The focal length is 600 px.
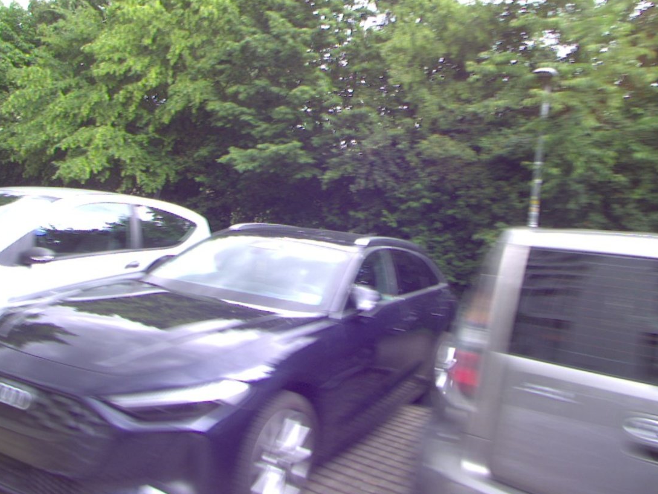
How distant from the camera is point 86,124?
13.9 metres

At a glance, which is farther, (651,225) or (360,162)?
(360,162)

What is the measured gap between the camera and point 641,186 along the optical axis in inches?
337

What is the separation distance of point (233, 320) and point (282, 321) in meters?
0.29

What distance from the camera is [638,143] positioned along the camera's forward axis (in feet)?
28.1

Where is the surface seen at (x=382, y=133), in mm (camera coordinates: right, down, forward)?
(993, -2013, 11072)

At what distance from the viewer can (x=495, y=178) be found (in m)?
10.4

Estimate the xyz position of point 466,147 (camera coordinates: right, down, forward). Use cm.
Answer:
(236, -163, 1021)

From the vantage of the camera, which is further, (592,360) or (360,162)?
(360,162)

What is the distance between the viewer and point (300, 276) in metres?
5.79

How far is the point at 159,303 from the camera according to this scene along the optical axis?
3.47 m

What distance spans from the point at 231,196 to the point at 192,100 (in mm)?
2456

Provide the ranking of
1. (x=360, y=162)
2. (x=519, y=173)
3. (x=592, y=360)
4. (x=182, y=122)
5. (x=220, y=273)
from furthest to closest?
(x=182, y=122) → (x=360, y=162) → (x=519, y=173) → (x=220, y=273) → (x=592, y=360)

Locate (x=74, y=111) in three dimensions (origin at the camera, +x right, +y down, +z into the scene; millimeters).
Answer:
(-5897, -3012, 13839)

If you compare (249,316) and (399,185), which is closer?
(249,316)

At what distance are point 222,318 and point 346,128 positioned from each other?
9.57 m

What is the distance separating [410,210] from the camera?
431 inches

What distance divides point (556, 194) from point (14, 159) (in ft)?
45.2

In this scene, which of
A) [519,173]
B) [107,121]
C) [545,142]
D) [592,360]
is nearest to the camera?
[592,360]

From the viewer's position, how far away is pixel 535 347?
7.55 ft

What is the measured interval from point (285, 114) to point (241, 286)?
269 inches

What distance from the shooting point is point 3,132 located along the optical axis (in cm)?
1718

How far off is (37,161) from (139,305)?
43.9 ft
